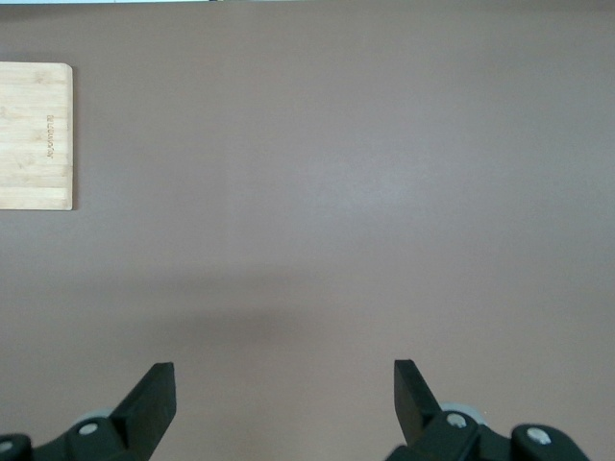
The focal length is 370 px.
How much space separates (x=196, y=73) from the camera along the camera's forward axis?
61.8 cm

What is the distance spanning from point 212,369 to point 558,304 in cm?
59.8

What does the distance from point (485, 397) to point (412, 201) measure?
1.176 feet

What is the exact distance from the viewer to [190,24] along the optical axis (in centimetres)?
61.6

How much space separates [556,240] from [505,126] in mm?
211

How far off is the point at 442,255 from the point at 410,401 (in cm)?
53.4

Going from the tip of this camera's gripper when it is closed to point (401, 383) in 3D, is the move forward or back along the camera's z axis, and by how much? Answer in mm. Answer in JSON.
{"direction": "back", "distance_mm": 19}

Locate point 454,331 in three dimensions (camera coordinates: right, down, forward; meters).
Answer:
(0.244, 0.169, 0.628)

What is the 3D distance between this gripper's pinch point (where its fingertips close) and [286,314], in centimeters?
47.2

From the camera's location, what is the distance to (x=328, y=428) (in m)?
0.634

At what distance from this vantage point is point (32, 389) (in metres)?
0.634

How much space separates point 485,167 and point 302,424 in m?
0.537

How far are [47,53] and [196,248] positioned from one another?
41.2 centimetres

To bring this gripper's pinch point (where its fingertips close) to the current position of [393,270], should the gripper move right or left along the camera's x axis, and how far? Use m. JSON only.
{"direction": "right", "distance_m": 0.151}

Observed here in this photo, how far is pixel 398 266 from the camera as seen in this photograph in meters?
0.626

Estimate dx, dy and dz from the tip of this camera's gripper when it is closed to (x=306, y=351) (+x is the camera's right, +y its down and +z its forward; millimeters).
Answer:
(4, 144, 466)

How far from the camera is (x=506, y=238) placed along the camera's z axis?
0.623m

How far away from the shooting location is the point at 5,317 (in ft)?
2.069

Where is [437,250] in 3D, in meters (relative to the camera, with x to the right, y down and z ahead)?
(0.215, 0.031, 0.624)

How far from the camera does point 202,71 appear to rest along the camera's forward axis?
24.32 inches

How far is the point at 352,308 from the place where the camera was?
62.8 cm

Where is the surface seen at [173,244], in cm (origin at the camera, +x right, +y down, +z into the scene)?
(-23.0, 2.1, 62.6)
